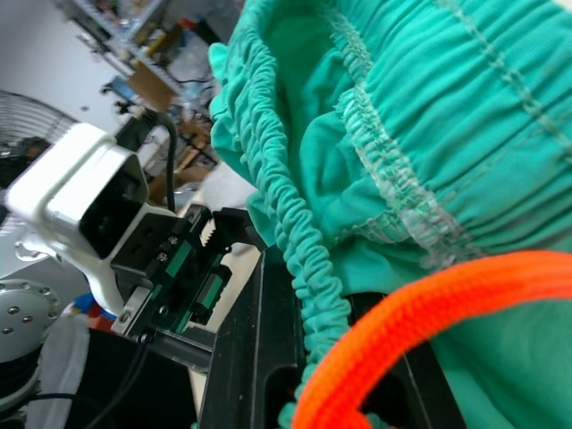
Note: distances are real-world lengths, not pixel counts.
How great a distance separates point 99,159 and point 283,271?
10.4 cm

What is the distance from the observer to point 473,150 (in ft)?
0.202

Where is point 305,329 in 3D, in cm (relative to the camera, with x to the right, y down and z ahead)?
(0.4, 2.1, 6.3)

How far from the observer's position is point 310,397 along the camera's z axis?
0.061 meters

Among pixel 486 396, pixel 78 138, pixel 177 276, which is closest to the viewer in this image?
pixel 486 396

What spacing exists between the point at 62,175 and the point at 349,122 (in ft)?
0.356

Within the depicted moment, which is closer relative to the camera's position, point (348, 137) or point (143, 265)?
point (348, 137)

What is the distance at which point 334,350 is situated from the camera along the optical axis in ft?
0.208

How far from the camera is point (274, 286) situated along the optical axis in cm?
6.6

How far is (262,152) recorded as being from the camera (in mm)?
77

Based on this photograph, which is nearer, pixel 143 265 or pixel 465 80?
pixel 465 80

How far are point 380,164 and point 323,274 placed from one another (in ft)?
0.084

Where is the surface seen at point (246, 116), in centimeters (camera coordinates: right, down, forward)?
(-1.0, -2.4, 8.8)

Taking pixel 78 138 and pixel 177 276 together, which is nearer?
pixel 78 138

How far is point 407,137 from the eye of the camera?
69mm

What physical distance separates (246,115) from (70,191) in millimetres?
80

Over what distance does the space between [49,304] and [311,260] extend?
0.236 m

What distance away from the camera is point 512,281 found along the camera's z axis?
0.236 feet

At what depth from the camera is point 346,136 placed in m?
0.074

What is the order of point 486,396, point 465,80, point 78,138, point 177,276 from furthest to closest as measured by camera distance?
point 177,276 → point 78,138 → point 486,396 → point 465,80

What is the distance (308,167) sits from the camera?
78 millimetres

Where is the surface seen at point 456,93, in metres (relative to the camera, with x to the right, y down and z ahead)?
(0.030, -0.021, 0.061)

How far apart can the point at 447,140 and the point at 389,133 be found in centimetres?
1.2
